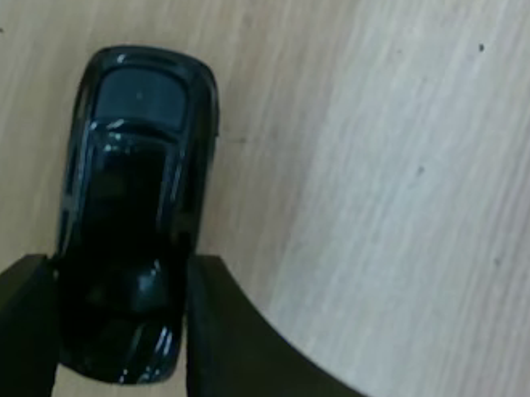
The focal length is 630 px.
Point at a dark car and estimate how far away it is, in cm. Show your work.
Position in the image: (146, 111)
Edge pixels: (106, 381), (156, 49)
Apparent size = √((156 − 106)² + (381 − 49)²) = 336 px
Actual size ≈ 6.4 cm
Distance from the camera = focal length × actual size ÷ apparent size = 630 × 6.4 ÷ 336 = 12.0 cm
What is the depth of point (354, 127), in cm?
13.7
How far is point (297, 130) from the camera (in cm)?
13.6
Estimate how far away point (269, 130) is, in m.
0.136
